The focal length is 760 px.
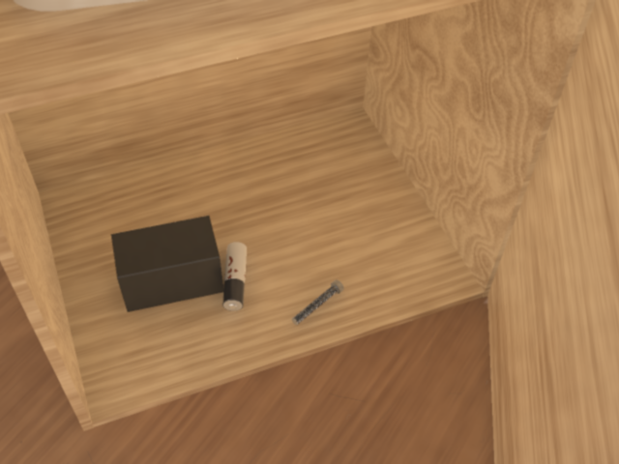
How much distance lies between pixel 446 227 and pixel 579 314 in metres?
0.242

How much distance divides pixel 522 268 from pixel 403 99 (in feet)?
0.609

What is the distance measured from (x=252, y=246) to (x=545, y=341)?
24.4 centimetres

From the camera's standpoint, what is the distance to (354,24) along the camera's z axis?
310 millimetres

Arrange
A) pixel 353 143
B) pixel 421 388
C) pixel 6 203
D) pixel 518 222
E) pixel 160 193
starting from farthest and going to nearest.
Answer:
pixel 353 143 > pixel 160 193 > pixel 421 388 > pixel 518 222 > pixel 6 203

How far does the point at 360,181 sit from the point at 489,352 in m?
0.170

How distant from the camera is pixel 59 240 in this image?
0.558m

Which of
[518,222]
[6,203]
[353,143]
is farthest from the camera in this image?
[353,143]

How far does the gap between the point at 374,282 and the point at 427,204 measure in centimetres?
8.6

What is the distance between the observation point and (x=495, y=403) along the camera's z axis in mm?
477

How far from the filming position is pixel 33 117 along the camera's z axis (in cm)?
53.3

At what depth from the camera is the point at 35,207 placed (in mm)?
518

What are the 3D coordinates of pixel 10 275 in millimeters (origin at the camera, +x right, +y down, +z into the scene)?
(-136, 20, 341)

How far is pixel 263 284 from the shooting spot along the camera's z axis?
1.762ft

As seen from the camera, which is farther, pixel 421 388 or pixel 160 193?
pixel 160 193

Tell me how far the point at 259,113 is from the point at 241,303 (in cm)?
17.6

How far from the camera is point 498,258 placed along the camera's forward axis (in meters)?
0.507

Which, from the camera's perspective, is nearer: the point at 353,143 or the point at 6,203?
the point at 6,203

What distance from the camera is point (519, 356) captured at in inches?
16.81

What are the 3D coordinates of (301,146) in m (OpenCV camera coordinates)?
(-0.007, -0.070, 0.625)

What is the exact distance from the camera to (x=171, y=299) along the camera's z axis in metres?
0.521

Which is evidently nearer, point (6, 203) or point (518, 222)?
point (6, 203)

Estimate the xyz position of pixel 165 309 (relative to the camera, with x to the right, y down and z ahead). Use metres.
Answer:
(-0.099, 0.054, 0.522)
